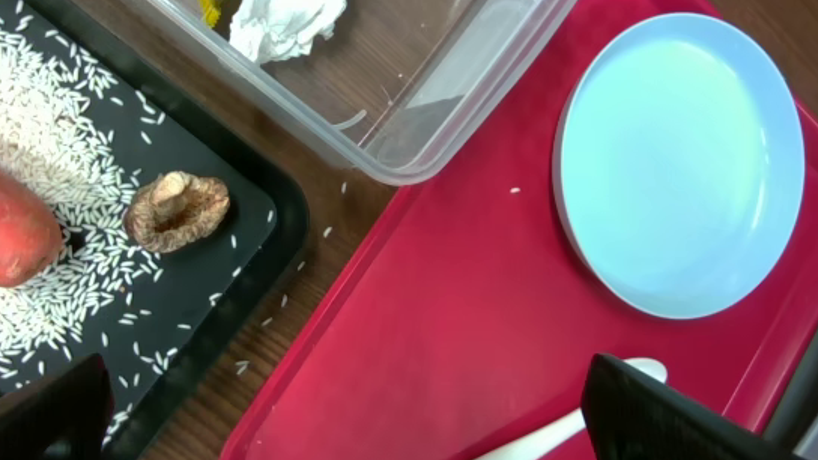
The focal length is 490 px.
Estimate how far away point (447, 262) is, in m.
0.28
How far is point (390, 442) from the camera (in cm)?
27.0
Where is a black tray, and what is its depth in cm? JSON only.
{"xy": [194, 145], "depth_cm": 24.1}
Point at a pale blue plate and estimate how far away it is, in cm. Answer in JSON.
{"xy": [678, 155], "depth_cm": 31.5}
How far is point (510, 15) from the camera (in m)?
0.20
